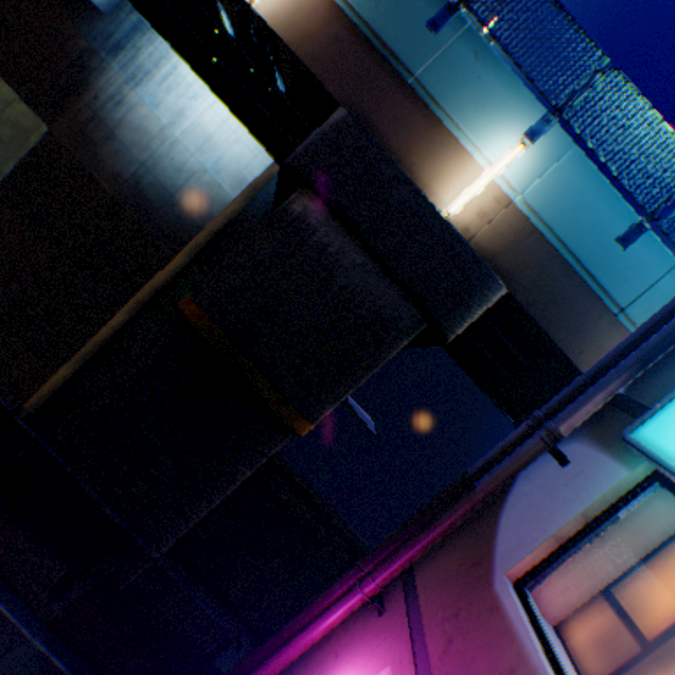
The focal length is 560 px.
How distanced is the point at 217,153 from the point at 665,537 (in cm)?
1733

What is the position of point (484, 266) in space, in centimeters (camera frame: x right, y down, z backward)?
(247, -122, -952)

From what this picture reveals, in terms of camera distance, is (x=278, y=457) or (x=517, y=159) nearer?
(x=517, y=159)

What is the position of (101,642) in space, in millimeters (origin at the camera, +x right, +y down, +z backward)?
(-3864, 4963, -9198)

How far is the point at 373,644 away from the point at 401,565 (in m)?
0.82

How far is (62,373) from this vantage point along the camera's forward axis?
68.0 ft

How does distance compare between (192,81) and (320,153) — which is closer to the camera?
(320,153)

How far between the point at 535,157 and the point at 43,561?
35.3ft

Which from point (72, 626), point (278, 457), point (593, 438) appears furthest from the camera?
point (278, 457)

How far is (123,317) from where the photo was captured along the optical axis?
2085 cm

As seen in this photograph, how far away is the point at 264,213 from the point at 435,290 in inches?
512

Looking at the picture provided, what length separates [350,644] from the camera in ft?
20.2

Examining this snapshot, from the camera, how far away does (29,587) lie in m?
9.11

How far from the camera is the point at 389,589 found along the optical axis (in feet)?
21.2

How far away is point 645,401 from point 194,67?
12.3 m

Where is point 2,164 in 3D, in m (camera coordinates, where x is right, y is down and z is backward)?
(-11.58, -6.01, -19.06)

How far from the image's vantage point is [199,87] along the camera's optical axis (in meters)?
18.5

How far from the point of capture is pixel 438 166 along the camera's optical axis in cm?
1012

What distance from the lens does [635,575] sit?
4949 millimetres

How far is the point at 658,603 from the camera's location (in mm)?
4571

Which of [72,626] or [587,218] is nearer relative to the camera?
[72,626]

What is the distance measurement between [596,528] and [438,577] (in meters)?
1.72

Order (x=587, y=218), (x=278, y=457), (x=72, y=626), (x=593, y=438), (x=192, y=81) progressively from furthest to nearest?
1. (x=278, y=457)
2. (x=192, y=81)
3. (x=587, y=218)
4. (x=72, y=626)
5. (x=593, y=438)
